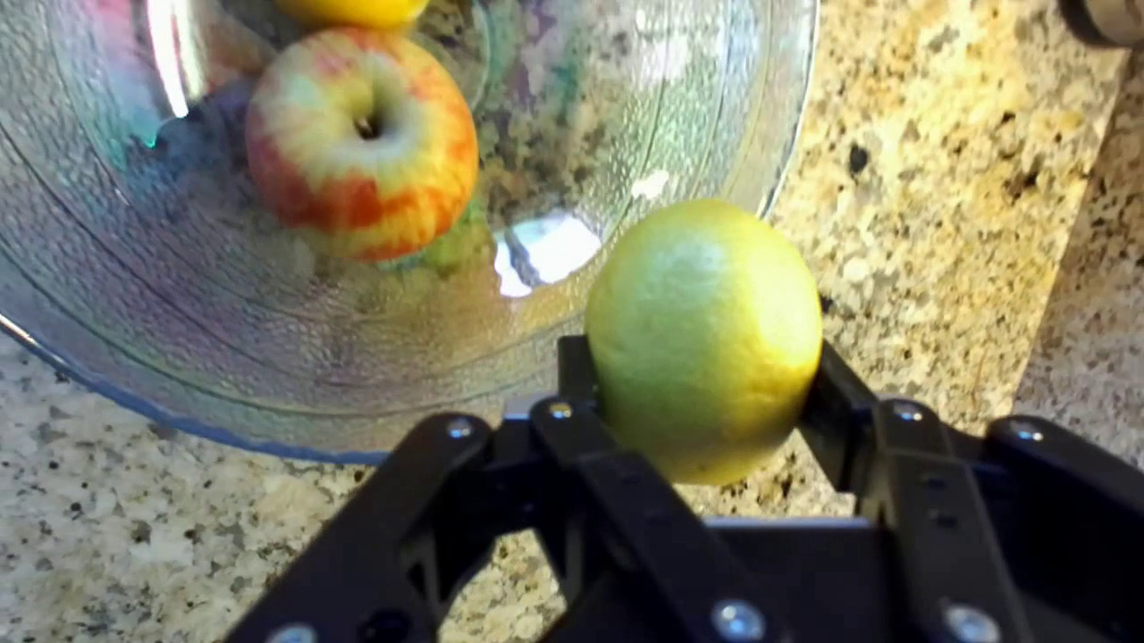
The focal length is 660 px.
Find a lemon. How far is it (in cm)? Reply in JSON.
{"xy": [704, 338], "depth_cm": 13.6}
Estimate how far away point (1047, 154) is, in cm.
42.9
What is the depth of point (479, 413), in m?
0.25
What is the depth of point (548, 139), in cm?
32.0
